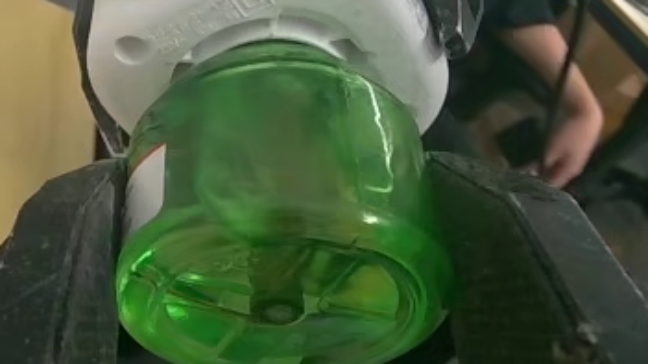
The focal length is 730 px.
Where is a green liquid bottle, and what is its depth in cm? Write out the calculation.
Position in the image: (276, 231)
Edges: (130, 211), (429, 211)
Size in pixels = 429 - 130 = 299 px
Actual size ≈ 3.6 cm
Depth = focal length · actual size / size in pixels = 730 · 3.6 / 299 = 8.8 cm
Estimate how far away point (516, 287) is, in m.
0.071
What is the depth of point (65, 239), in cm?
7.4
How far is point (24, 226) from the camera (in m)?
0.076
